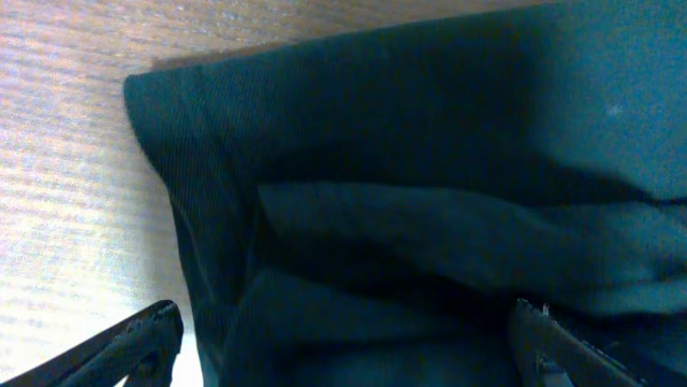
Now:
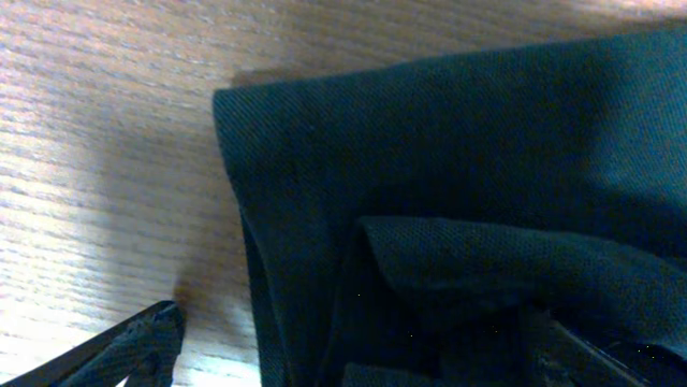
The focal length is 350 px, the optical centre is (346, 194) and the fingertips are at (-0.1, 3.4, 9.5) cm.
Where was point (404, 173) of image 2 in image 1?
[292, 143]
